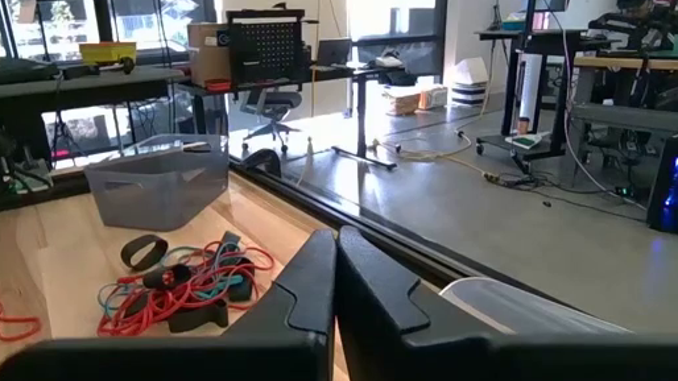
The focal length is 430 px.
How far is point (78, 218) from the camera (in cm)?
60.3
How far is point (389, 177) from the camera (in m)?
3.232
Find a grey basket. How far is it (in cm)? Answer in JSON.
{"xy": [154, 185], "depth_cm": 52.7}
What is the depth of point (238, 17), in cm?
234.2
